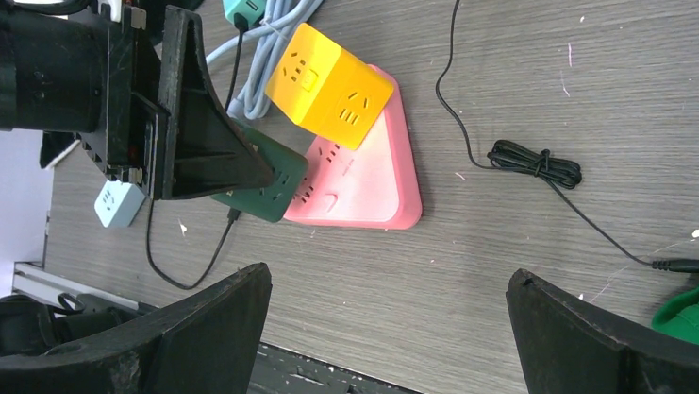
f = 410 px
> What's the minimum gripper opening that fits around the yellow cube @ <325, 89>? Answer in a sentence.
The yellow cube @ <325, 89> measures 8.0 cm across.
> Which one is closer up, the pink power strip @ <359, 188> or the yellow cube @ <325, 89>? Answer in a sentence.
Out of the pink power strip @ <359, 188> and the yellow cube @ <325, 89>, closest to the camera is the yellow cube.
> Depth reading at the white power strip @ <121, 199>? Answer in a sentence.
The picture puts the white power strip @ <121, 199> at a depth of 48.6 cm.
